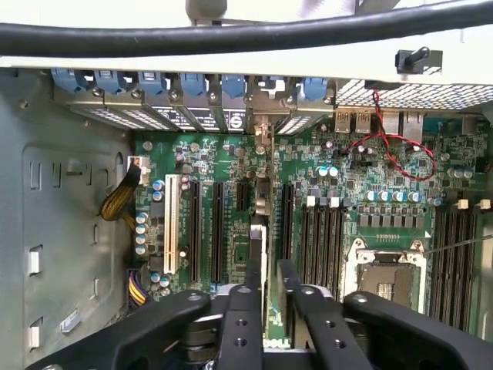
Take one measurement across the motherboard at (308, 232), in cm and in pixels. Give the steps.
Physical size: about 31.3 cm
Edge pixels: (135, 236), (478, 229)
Size in pixels = sqrt((478 - 135)^2 + (236 - 229)^2) = 343 px
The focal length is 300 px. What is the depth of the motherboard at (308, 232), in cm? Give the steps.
Distance = focal length * physical size / size in pixels = 300 * 31.3 / 343 = 27.4 cm
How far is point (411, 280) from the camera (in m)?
0.280
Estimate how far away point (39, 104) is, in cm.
14.7
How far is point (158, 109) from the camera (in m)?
0.171
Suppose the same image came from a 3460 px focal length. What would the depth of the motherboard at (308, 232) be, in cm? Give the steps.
Distance = focal length * physical size / size in pixels = 3460 * 31.3 / 343 = 315.7 cm
